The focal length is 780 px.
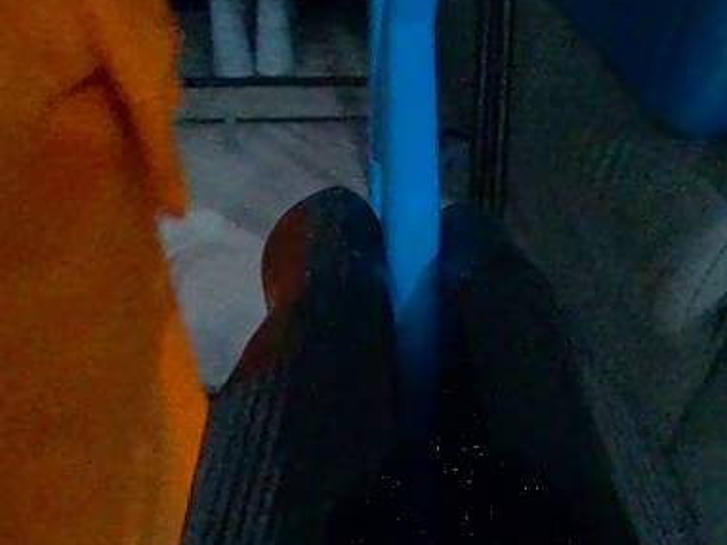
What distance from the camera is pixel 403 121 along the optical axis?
0.082 meters

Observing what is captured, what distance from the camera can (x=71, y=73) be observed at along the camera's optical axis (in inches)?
9.13

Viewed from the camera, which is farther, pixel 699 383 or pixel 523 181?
pixel 523 181

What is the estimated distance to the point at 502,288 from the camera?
2.90 inches

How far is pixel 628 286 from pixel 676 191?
10.4 cm

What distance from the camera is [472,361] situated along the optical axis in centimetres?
6.7

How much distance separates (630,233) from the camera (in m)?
0.629

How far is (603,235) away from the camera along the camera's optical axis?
2.197 feet

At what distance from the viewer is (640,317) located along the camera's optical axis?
0.641 m

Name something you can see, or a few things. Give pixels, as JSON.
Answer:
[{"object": "blue hanger", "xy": [407, 61]}]

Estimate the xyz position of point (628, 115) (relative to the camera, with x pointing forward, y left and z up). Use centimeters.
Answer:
(61.5, -21.4, 12.8)

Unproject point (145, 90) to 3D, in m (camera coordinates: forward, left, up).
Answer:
(0.246, 0.071, 0.060)

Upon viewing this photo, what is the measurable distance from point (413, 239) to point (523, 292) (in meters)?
0.012

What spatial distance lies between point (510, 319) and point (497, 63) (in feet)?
2.388

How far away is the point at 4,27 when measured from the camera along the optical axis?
0.708 ft

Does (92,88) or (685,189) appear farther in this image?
(685,189)

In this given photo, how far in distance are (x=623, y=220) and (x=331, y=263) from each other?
1.981 feet

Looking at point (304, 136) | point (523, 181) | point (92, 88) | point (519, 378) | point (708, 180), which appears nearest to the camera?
point (519, 378)
